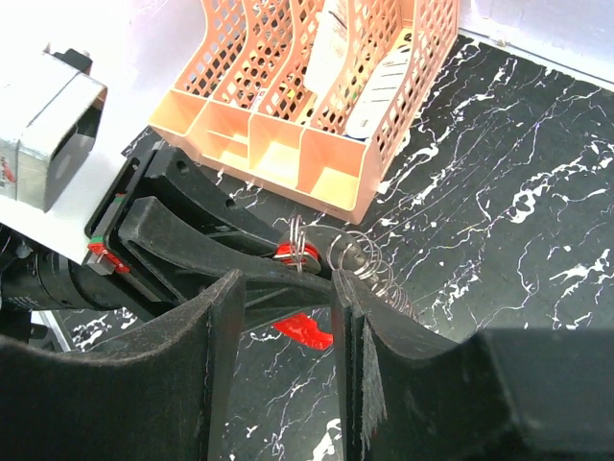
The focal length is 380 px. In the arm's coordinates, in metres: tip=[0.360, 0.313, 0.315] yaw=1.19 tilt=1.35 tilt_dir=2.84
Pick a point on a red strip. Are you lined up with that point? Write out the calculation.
Red strip: pixel (299, 327)
Spot straight below the gripper: (385, 365)
Offset right in the image: about -0.035 m
Offset up in the image: about 0.006 m
Image right, in the arm's axes = (cos(yaw), sin(yaw)) = (cos(1.19), sin(1.19)) = (0.372, 0.928)
Image up, in the arm's axes = (-sin(yaw), cos(yaw)) = (-0.928, 0.372)
Move = offset right * image right + offset up * image up = -0.035 * (0.372, 0.928) + 0.006 * (-0.928, 0.372) = (-0.019, -0.030) m
Goal = tip + move = (0.360, 0.313) + (-0.019, -0.030) = (0.341, 0.283) m
Distance to move = sqrt((-0.019)^2 + (-0.030)^2) = 0.036 m
Lined up (within 0.02 m)? 0.036 >= 0.02, so no
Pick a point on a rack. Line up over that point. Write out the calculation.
Rack: pixel (237, 109)
Spot straight below the gripper: (385, 365)
Offset right in the image: about -0.145 m
Offset up in the image: about 0.311 m
Image right, in the arm's axes = (cos(yaw), sin(yaw)) = (cos(1.19), sin(1.19)) = (0.372, 0.928)
Image up, in the arm's axes = (-sin(yaw), cos(yaw)) = (-0.928, 0.372)
Move = offset right * image right + offset up * image up = -0.145 * (0.372, 0.928) + 0.311 * (-0.928, 0.372) = (-0.343, -0.019) m
Goal = tip + move = (0.360, 0.313) + (-0.343, -0.019) = (0.017, 0.294) m
Distance to move = sqrt((-0.343)^2 + (-0.019)^2) = 0.344 m
Lined up already (within 0.02 m)? 0.344 >= 0.02, so no
